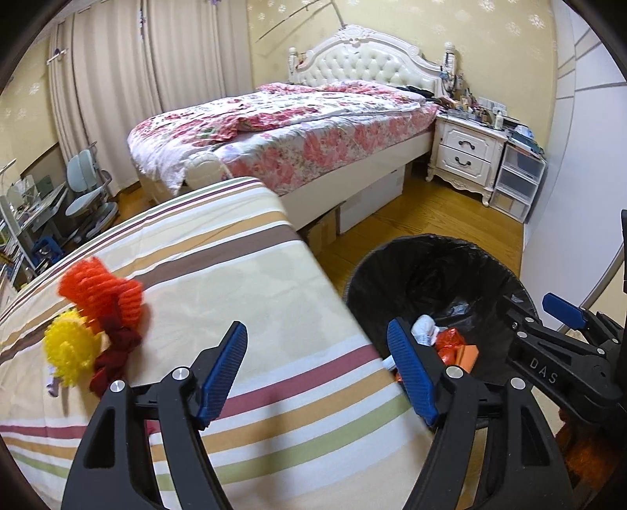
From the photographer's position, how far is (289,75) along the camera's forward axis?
7.277ft

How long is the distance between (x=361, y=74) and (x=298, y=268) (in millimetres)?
2363

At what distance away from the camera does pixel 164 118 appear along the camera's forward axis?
131.2 cm

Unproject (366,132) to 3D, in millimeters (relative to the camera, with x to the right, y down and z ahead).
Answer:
(206, -543, 876)

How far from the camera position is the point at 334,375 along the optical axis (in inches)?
5.40

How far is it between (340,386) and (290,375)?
0.031 m

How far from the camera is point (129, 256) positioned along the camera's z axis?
0.227 m

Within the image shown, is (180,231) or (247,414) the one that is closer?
(247,414)

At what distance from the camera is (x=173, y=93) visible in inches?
70.03

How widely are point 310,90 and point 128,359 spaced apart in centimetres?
210.2

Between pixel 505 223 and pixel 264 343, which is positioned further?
pixel 505 223

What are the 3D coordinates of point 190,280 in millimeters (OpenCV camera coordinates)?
(-113, 15, 194)

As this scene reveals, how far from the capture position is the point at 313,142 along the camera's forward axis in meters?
0.709

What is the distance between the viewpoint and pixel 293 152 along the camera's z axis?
26.45 inches

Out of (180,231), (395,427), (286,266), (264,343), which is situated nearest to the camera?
(395,427)

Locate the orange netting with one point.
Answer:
(101,290)

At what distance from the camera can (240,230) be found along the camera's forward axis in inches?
9.67
